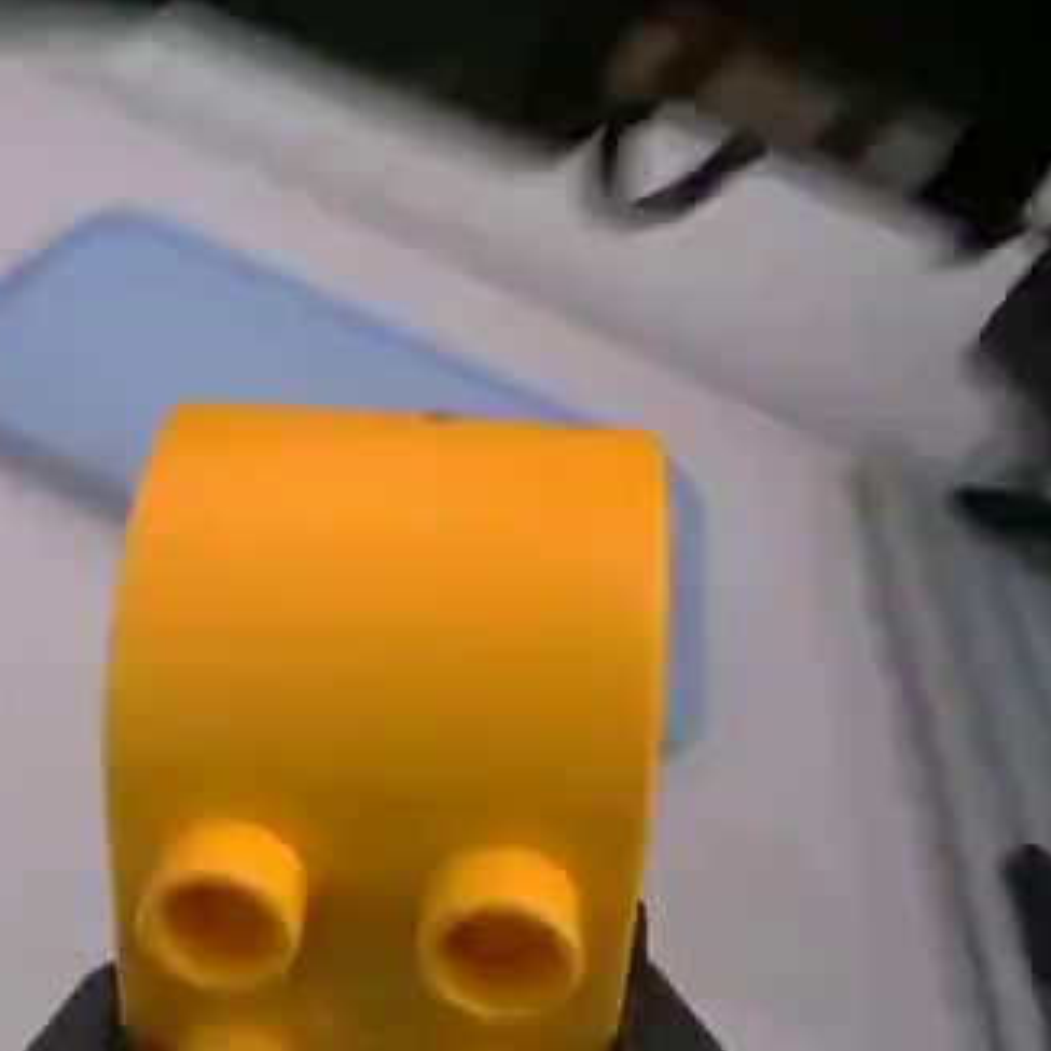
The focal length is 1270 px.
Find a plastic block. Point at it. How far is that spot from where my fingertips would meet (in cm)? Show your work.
Where the fingertips would meet: pixel (367, 1030), depth ≈ 9.5 cm
Plastic block: pixel (386, 622), depth ≈ 7.5 cm
Forward = object depth − fingertip depth = 7.5 − 9.5 = -2.0 cm
Right of the fingertips ≈ 0.1 cm
Down from the fingertips ≈ -3.1 cm
Straight-line distance = √(forward² + right² + down²) = √((-2.0)² + 0.1² + (-3.1)²) = 3.7 cm
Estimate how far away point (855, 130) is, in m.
0.138
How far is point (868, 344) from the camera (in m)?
0.863
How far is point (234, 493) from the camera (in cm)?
7.9
